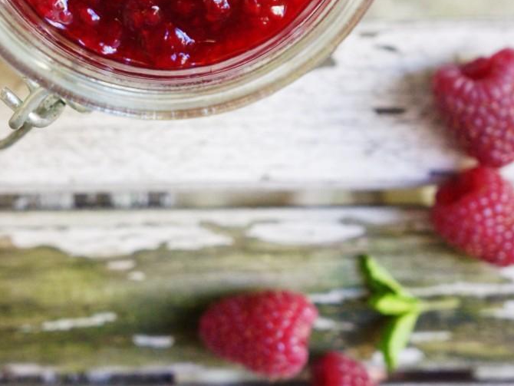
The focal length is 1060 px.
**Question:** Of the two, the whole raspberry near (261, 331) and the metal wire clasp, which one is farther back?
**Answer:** The farther one is the whole raspberry.

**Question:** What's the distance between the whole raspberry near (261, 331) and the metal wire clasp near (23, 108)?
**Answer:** Straight line: 2.9in.

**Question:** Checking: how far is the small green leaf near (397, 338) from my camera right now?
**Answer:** 9.3in.

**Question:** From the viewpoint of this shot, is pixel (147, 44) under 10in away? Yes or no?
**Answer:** yes

